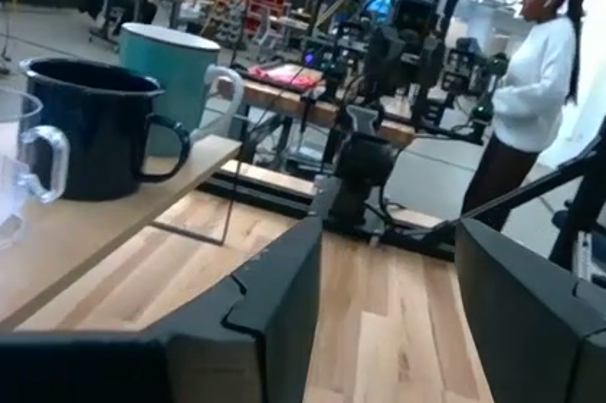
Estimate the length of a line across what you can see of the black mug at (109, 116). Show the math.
Real span ≈ 11.7 cm
Opposite edges: (92, 62), (134, 192)
Span in pixels = √((134 - 92)² + (192 - 62)²) = 137 px
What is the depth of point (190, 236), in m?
0.638
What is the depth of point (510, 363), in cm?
7.9
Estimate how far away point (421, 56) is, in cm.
58.8
